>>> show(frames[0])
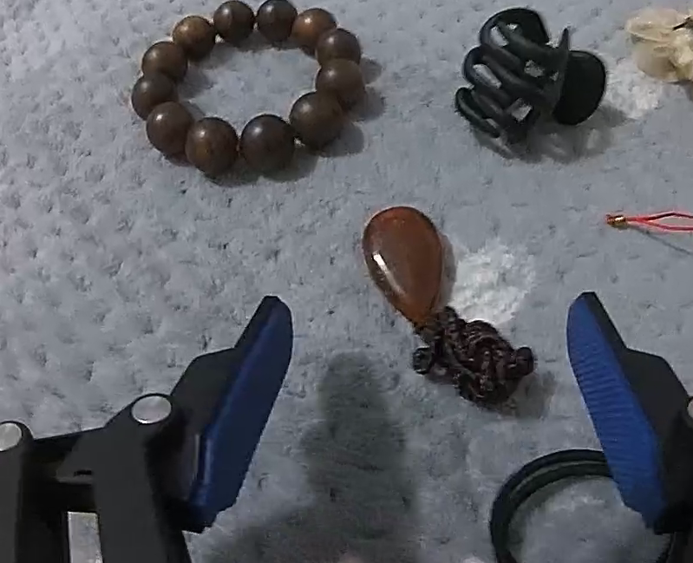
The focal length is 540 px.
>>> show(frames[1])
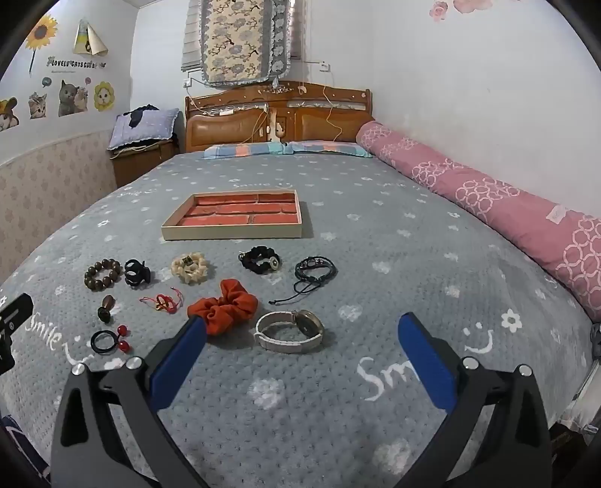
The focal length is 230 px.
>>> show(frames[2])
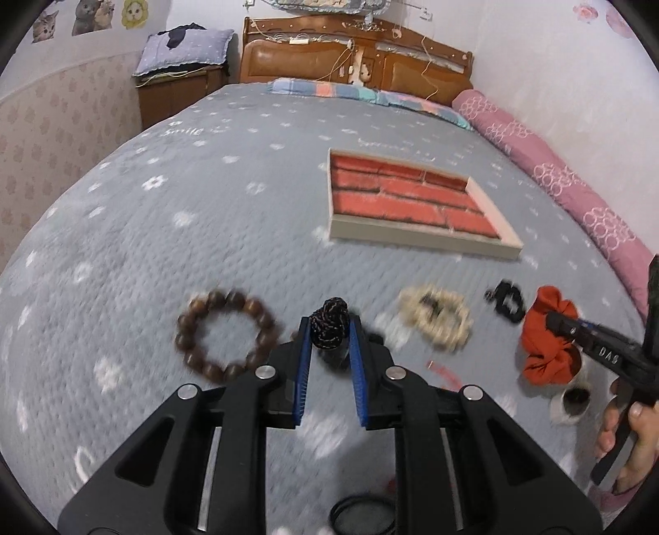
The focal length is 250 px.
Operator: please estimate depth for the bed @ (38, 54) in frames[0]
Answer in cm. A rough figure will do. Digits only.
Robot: 22
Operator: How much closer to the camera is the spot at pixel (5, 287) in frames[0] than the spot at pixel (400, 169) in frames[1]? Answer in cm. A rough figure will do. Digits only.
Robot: 97
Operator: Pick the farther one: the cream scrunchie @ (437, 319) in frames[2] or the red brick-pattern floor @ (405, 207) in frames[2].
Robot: red brick-pattern floor
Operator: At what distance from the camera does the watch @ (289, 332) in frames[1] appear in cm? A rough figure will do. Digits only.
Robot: 27
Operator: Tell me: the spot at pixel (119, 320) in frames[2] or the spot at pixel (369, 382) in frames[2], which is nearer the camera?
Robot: spot at pixel (369, 382) in frames[2]
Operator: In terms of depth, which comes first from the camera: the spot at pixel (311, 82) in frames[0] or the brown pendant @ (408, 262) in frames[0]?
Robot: brown pendant @ (408, 262) in frames[0]
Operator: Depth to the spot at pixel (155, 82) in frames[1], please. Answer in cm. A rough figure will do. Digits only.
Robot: 154
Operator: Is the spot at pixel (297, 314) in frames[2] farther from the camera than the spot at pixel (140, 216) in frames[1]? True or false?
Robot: False.
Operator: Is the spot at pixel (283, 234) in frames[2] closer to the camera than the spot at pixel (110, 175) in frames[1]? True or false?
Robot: True.
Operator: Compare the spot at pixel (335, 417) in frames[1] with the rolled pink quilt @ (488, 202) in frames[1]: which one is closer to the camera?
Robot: spot at pixel (335, 417) in frames[1]
